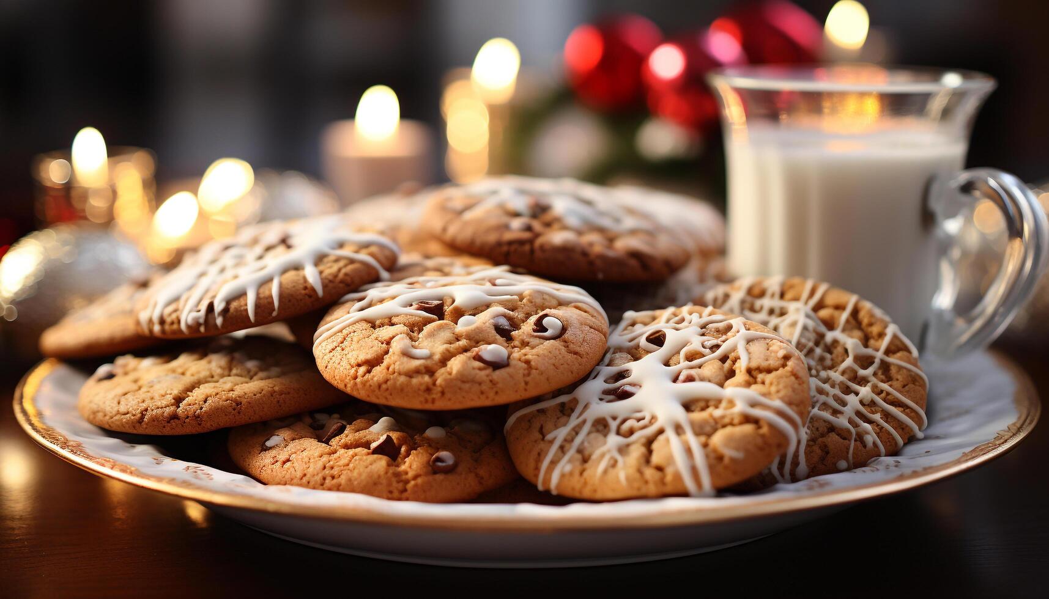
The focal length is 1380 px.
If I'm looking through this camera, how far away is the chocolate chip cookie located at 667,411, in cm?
38.0 cm
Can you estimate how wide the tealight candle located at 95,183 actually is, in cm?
5.0 cm
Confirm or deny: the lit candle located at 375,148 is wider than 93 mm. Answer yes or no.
no
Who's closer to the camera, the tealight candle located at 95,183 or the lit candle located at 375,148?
the tealight candle
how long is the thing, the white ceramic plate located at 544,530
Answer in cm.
26.8 cm
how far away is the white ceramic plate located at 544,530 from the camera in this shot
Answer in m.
0.354 m
